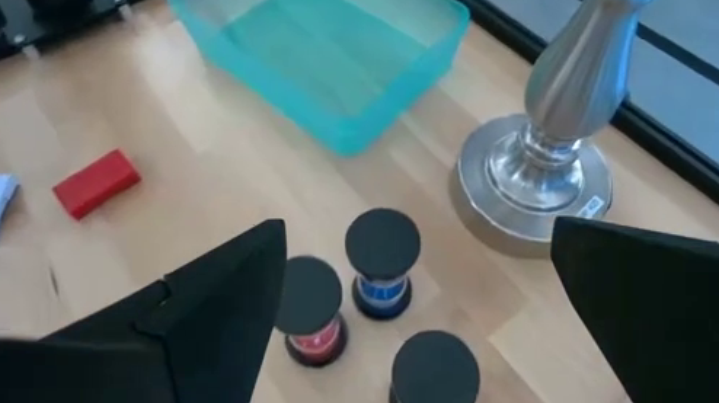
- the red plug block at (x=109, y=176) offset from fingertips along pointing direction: 28.4 cm
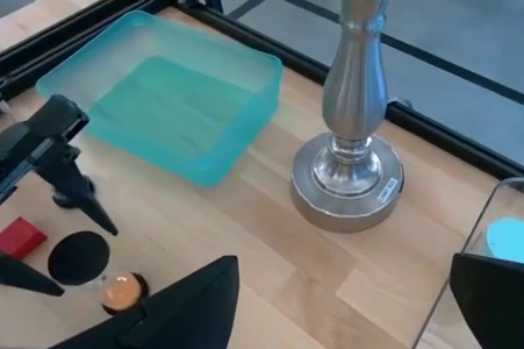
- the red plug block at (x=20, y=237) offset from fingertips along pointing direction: 27.1 cm
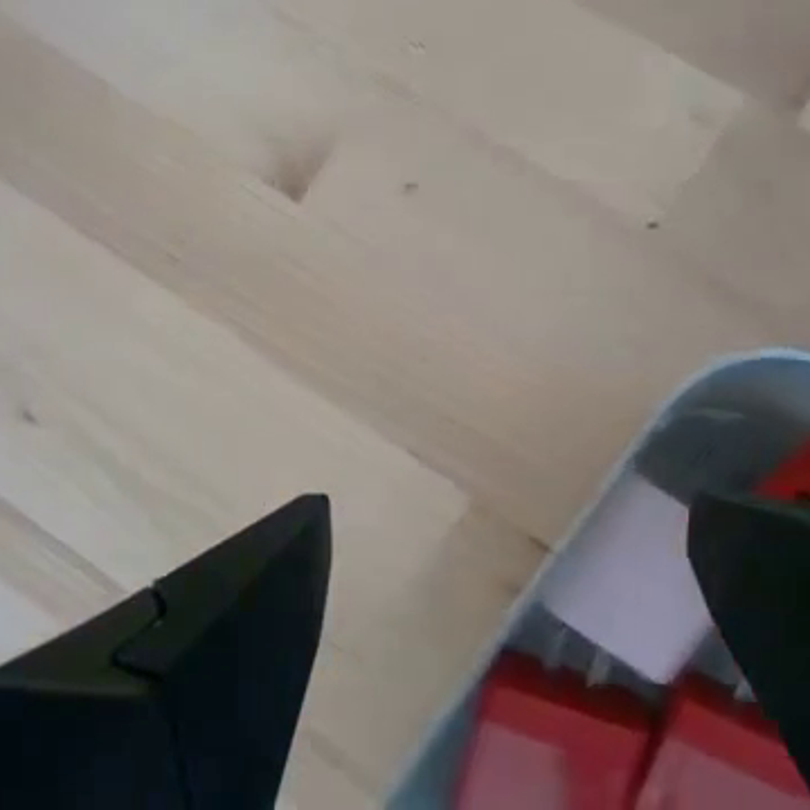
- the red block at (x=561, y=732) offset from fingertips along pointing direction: 5.4 cm
